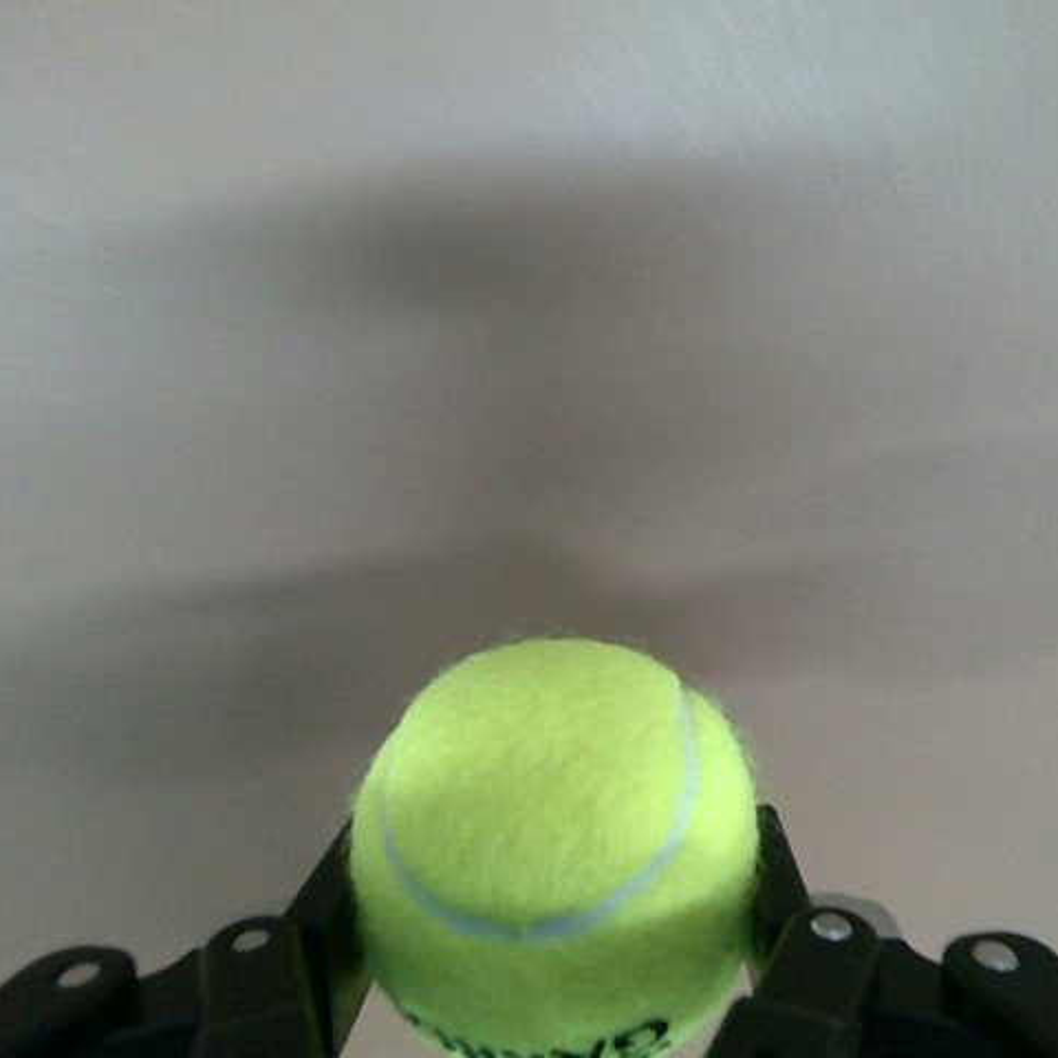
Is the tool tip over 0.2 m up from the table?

no

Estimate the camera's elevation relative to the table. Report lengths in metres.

around 0.205 m

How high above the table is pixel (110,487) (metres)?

around 0.000 m

